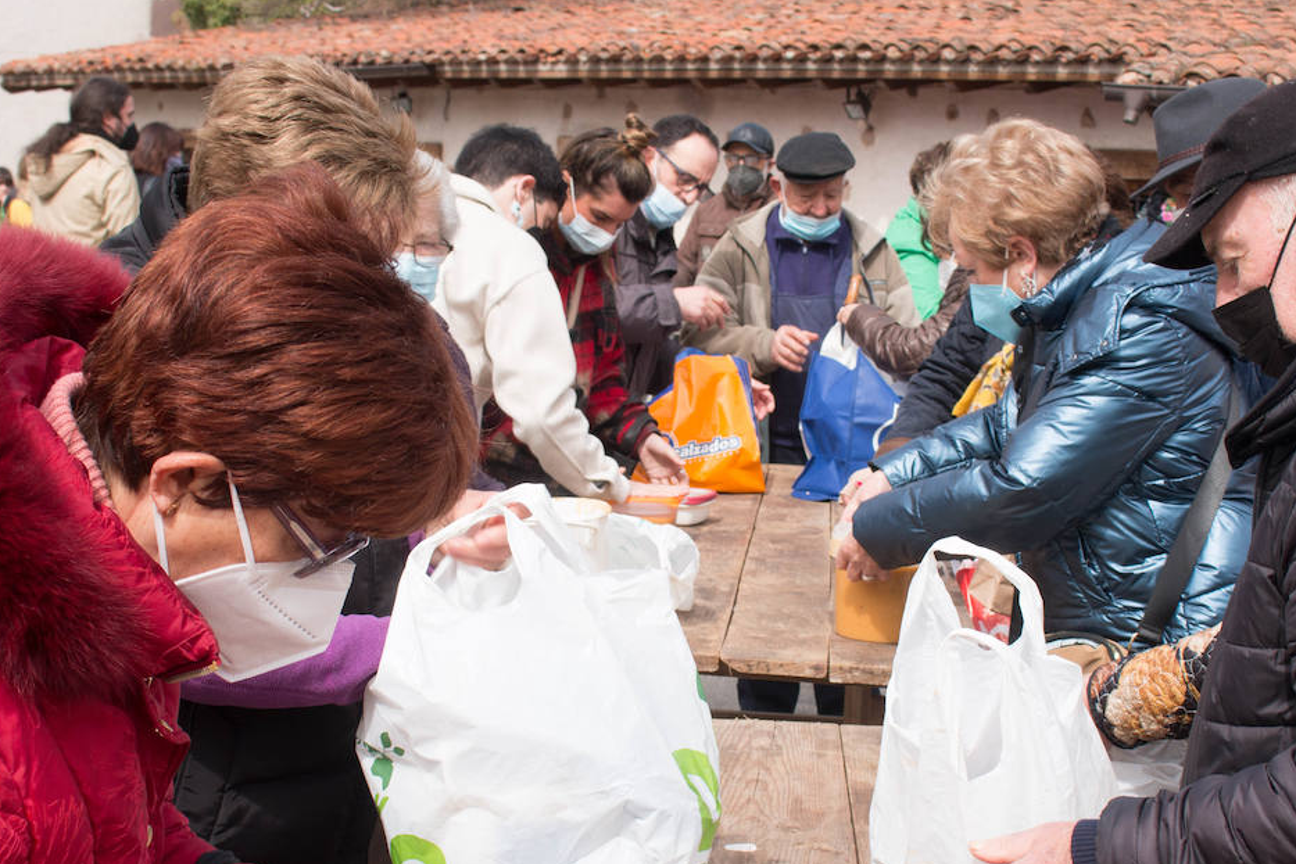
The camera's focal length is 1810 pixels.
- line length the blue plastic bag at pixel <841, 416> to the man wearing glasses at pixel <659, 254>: 0.99 meters
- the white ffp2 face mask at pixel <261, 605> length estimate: 0.15 meters
